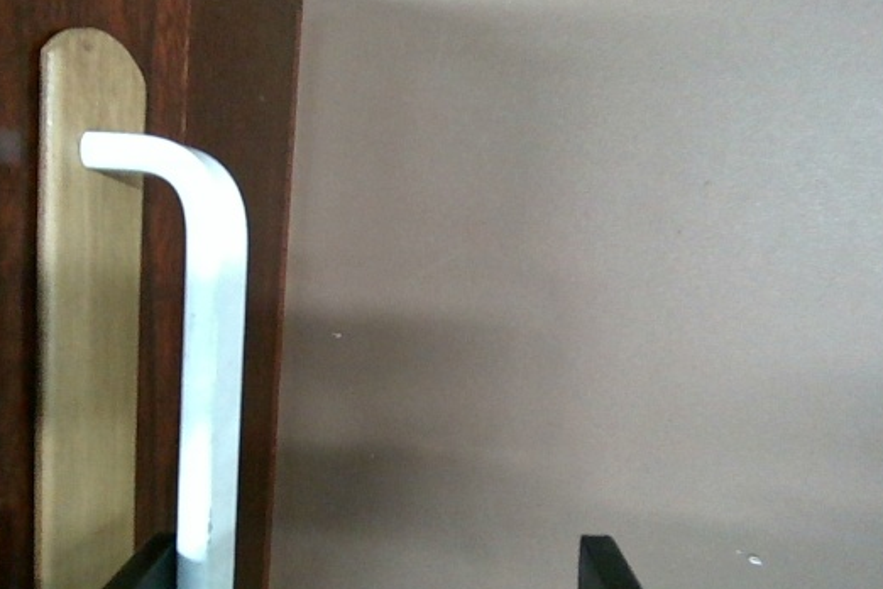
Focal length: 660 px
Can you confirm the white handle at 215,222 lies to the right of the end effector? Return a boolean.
false
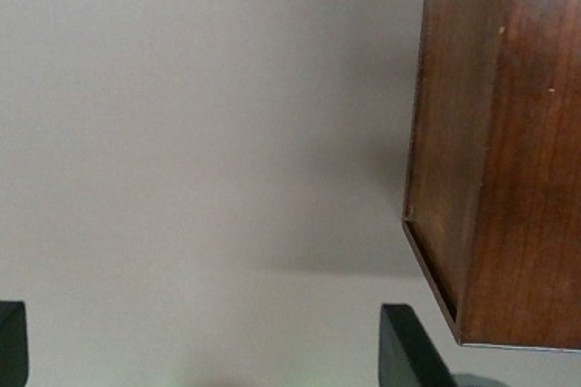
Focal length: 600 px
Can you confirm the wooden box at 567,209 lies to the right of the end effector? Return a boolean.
true
